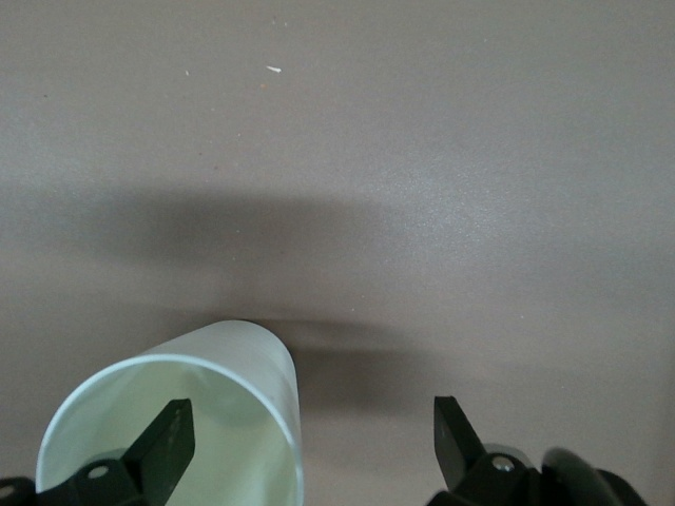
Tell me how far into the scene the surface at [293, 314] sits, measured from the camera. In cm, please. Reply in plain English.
The surface at [293, 314] lies at roughly 19.3 centimeters from the camera.
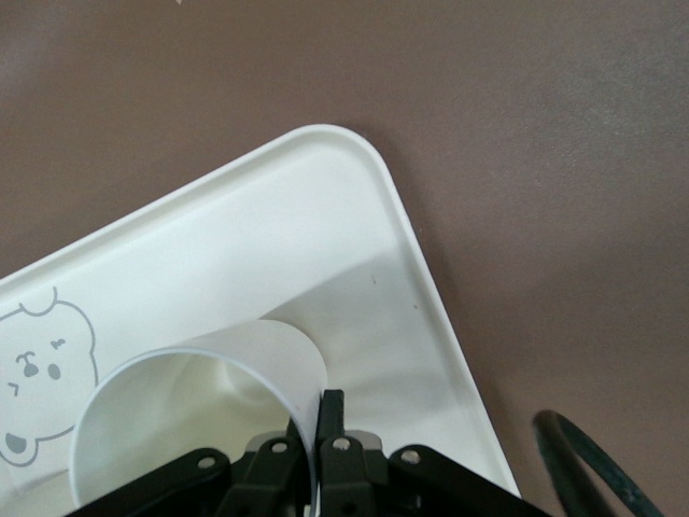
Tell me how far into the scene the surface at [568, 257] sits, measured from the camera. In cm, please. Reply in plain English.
The surface at [568, 257] lies at roughly 17.9 centimeters from the camera.
